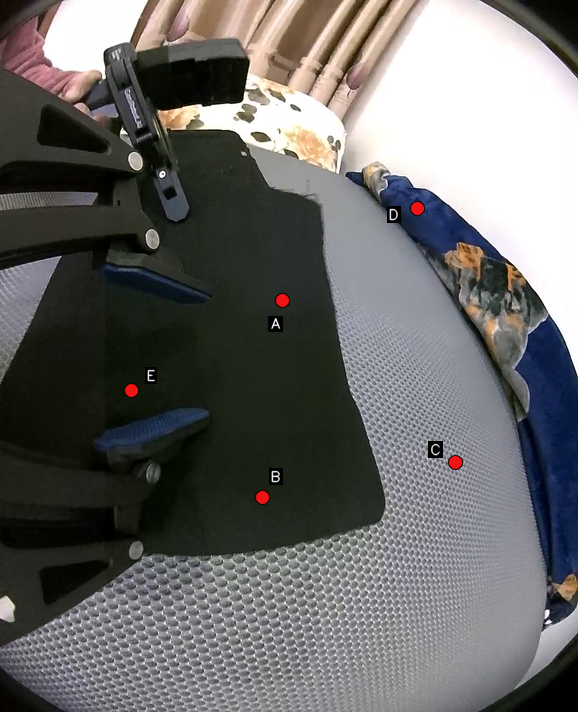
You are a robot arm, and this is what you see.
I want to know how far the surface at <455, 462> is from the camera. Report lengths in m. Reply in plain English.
About 0.181 meters.
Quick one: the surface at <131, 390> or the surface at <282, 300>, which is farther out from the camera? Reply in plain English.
The surface at <282, 300> is deeper.
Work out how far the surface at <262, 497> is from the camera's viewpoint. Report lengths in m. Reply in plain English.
I'd say 0.119 meters.
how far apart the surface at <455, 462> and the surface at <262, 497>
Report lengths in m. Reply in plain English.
Close to 0.171 meters.
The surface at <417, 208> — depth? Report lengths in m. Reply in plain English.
The surface at <417, 208> sits about 0.427 meters away.
